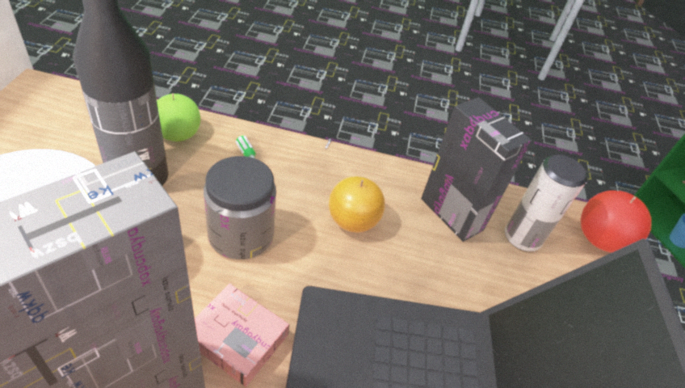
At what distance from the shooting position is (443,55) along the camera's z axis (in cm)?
225.8

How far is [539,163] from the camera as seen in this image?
6.059 ft

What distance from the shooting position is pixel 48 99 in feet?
2.501

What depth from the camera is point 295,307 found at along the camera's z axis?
1.921 ft

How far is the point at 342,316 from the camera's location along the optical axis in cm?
57.2

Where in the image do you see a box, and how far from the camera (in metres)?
(473, 167), 0.617 metres

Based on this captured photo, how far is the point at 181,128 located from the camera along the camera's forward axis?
2.308ft

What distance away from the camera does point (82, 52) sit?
521 millimetres

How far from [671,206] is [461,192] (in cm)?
149.2

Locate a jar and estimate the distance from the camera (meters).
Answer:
[240,207], 0.548 meters

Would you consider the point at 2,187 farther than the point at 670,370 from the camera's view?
Yes

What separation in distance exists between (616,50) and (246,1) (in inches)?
70.30

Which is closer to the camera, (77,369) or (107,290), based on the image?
(107,290)

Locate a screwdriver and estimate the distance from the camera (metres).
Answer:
[245,146], 0.726 metres

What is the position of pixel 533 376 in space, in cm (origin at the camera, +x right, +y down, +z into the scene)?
(18.7, 17.8, 50.4)

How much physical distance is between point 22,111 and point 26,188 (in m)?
0.162

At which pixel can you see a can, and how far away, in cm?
(545, 202), 61.9 cm

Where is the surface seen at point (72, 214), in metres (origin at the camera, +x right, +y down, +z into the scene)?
(-0.154, 0.012, 0.293)

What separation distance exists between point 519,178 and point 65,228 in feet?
5.514

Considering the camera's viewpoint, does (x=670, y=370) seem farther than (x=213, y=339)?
No

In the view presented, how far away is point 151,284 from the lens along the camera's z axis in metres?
0.340
